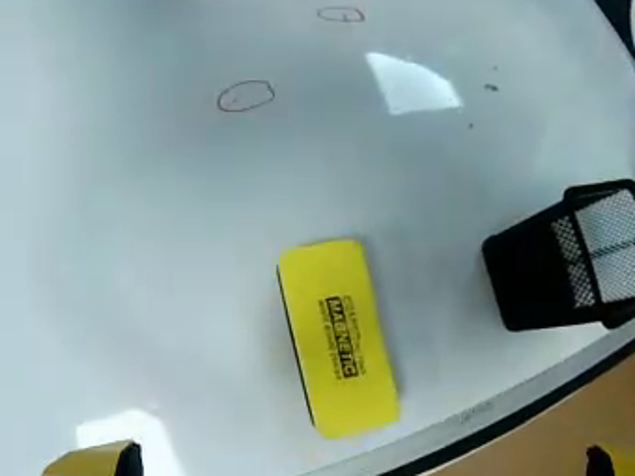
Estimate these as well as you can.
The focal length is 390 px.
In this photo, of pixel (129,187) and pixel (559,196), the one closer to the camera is pixel (129,187).
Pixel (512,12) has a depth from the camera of 35.9 centimetres.
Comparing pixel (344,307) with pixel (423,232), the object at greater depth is pixel (423,232).
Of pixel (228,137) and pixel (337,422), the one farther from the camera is pixel (228,137).
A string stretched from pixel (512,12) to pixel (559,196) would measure 23.8 centimetres.
